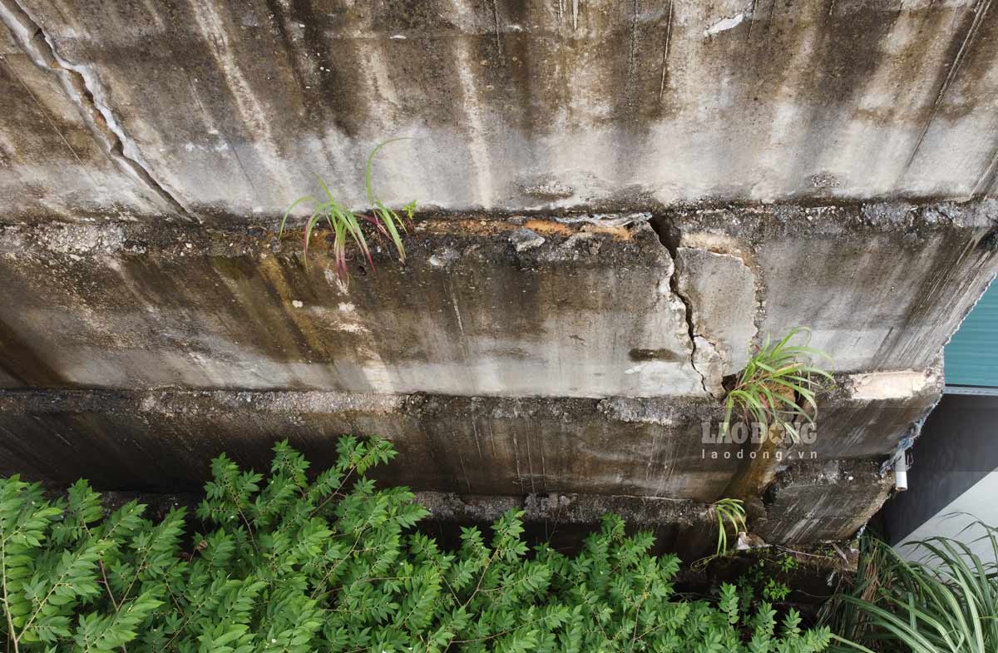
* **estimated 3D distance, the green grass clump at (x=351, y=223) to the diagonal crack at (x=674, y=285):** 1.6 metres
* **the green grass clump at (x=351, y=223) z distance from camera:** 3.1 metres
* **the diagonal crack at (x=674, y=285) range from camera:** 3.3 metres
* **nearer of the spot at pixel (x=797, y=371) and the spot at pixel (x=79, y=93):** the spot at pixel (x=79, y=93)
